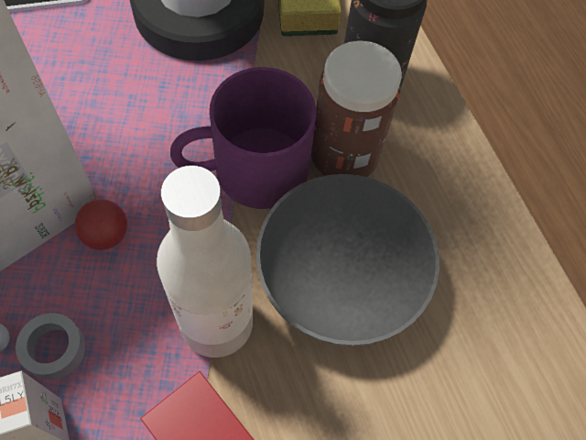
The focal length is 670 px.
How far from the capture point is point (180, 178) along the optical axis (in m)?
0.352

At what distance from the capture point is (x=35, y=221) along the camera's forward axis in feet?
1.795

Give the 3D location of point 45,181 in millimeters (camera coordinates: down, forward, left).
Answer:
(-29, 517, 190)

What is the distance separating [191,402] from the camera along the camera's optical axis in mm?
480

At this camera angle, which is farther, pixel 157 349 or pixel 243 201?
pixel 243 201

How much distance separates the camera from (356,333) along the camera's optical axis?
542 millimetres

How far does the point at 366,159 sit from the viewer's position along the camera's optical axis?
58.4 cm

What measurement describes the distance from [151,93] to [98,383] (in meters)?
0.278

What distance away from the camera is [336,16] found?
0.669 metres

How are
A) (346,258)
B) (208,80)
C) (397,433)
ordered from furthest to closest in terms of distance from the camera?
(208,80) → (346,258) → (397,433)

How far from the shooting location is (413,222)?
565mm

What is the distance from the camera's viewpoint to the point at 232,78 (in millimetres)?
551

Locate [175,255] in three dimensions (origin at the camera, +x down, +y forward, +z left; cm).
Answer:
(2.1, 39.7, 6.9)

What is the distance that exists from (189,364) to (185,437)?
8.0cm

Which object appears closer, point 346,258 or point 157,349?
point 157,349

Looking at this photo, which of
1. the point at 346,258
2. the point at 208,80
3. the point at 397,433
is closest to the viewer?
the point at 397,433

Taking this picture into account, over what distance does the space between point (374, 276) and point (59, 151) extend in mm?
273

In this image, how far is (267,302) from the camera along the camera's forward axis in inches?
22.40

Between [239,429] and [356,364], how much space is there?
12.1cm

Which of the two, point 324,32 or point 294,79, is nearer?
point 294,79

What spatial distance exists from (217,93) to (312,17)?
178mm

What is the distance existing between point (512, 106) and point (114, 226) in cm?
108.0

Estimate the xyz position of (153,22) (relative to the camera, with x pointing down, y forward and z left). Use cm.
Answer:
(-18.8, 64.4, 13.3)
